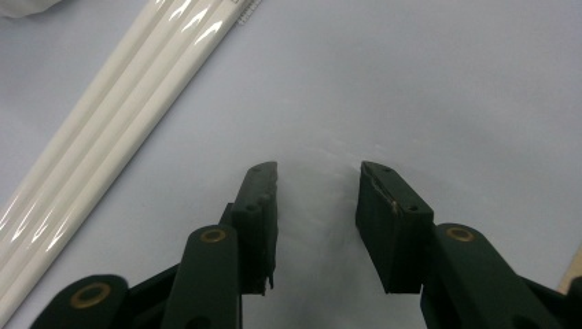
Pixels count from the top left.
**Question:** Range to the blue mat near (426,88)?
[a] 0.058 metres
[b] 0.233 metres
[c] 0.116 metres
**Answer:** [c] 0.116 metres

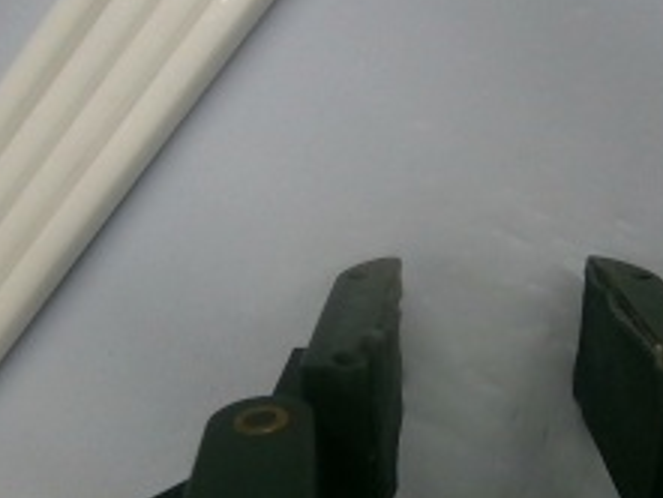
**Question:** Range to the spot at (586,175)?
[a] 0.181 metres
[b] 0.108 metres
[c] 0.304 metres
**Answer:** [b] 0.108 metres

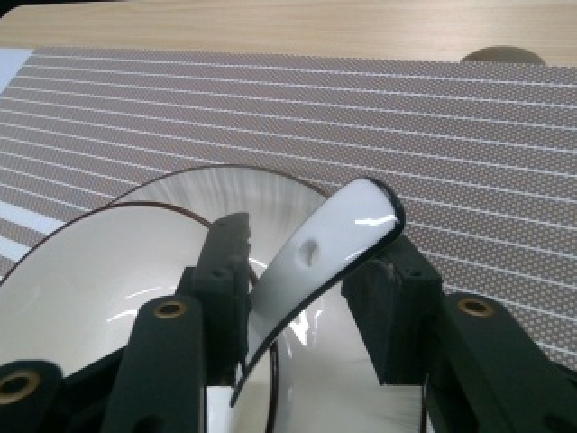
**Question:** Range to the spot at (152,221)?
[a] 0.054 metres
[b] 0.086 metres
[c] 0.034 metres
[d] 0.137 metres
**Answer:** [d] 0.137 metres

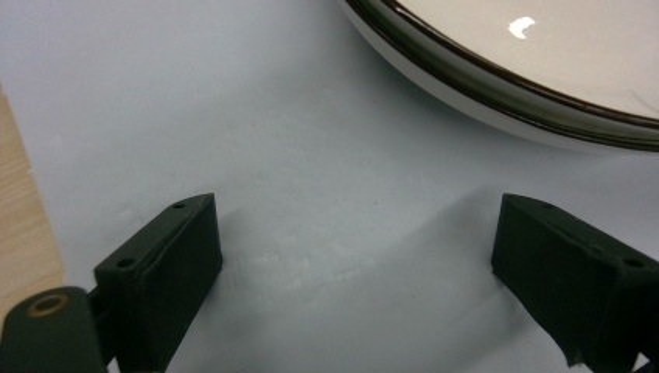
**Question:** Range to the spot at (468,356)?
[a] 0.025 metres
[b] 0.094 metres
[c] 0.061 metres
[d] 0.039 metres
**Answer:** [b] 0.094 metres

